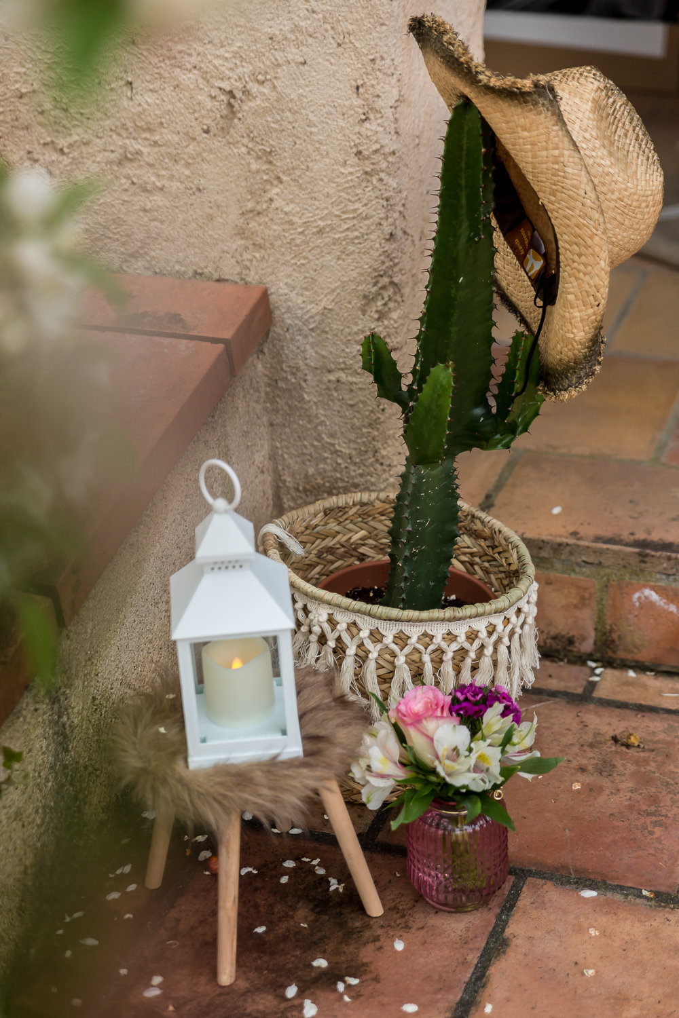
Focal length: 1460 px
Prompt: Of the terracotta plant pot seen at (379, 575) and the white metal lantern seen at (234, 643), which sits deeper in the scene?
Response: Comparing how far the terracotta plant pot seen at (379, 575) and the white metal lantern seen at (234, 643) are from the camera, the farther is the terracotta plant pot.

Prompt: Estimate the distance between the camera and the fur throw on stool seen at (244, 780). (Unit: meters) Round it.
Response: From the viewpoint of this photo, the fur throw on stool seen at (244, 780) is 1.2 m away.

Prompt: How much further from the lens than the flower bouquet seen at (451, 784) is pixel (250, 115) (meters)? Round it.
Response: Pixel (250, 115) is more remote from the camera than the flower bouquet seen at (451, 784) by 0.2 m.

